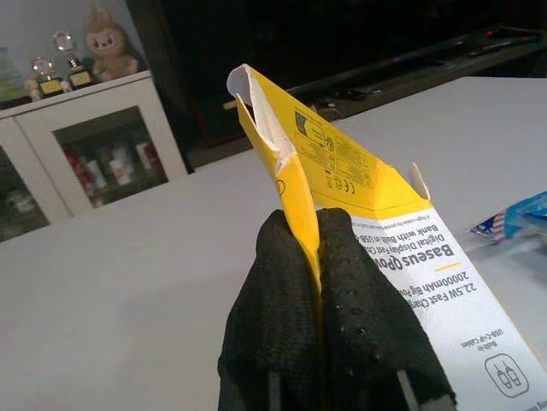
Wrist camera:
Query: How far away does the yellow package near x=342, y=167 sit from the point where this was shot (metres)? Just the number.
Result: 0.142
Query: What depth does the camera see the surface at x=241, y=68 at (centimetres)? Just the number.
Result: 10.1
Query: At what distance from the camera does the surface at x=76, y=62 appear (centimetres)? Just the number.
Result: 110.3
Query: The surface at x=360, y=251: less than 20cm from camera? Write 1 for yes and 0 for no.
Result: 1
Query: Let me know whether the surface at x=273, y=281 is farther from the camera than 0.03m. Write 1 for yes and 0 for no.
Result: 1
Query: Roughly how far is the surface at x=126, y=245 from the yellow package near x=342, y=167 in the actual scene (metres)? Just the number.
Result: 0.389
